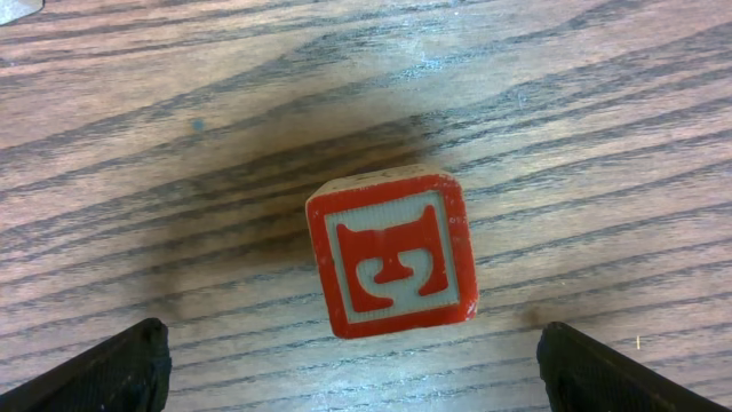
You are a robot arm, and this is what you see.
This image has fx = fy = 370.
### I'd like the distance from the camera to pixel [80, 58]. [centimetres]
9.7

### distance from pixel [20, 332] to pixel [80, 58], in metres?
0.082

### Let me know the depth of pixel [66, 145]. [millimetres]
101

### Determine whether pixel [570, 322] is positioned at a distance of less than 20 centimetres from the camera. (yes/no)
yes

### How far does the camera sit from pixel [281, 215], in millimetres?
102

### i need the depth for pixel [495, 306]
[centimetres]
10.5

